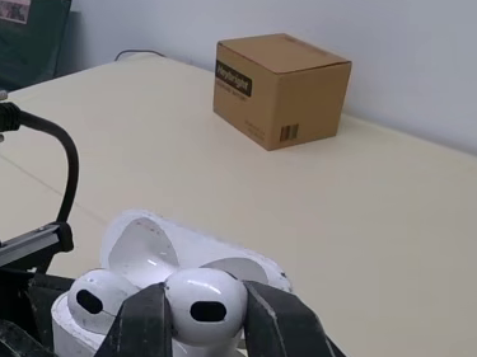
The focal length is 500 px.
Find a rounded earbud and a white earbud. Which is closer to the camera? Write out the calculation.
Rounded earbud: pixel (96, 297), depth ≈ 12.5 cm
White earbud: pixel (206, 297), depth ≈ 9.2 cm
Compare the depths: 9.2 < 12.5
Answer: white earbud
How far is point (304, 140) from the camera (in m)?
0.621
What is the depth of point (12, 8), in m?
1.082
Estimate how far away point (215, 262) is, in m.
0.116
